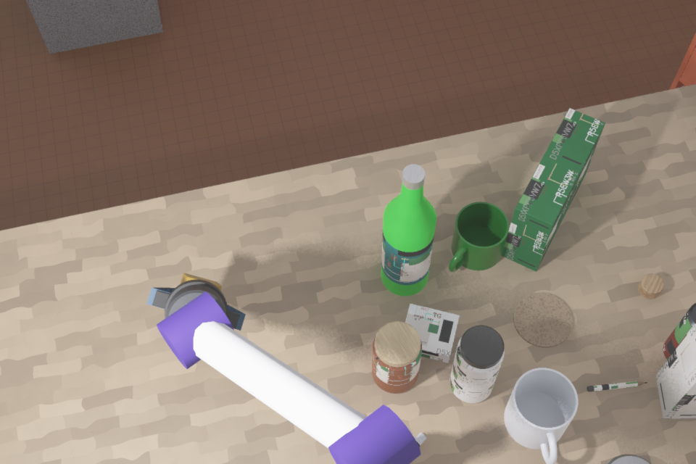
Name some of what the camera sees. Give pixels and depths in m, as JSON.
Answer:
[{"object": "mug", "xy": [541, 409], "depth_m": 1.401}, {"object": "bottle", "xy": [408, 236], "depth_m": 1.331}]

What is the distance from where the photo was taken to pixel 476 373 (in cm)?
129.9

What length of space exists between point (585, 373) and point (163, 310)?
0.660 metres

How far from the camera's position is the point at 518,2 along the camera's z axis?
299.0cm

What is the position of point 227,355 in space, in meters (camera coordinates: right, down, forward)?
(-0.124, 0.127, 0.969)

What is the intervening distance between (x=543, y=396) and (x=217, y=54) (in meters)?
1.829

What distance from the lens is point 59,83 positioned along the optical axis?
2858 mm

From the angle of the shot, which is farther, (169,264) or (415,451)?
(169,264)

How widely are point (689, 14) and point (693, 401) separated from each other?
1.960 m

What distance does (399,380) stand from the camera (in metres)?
1.366

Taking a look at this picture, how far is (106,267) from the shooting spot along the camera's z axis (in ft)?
5.016

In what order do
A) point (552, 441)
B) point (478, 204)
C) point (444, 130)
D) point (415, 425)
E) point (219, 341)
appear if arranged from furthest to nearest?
point (444, 130) > point (478, 204) > point (415, 425) > point (552, 441) > point (219, 341)

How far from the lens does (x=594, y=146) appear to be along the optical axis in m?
1.462

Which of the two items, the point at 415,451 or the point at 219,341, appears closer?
the point at 415,451

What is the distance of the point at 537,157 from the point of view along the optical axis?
1.621 m

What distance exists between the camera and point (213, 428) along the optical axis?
1397 millimetres

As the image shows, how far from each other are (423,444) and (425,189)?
1.432 feet

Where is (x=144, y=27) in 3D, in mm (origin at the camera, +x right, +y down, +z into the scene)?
(-626, -628, 2909)
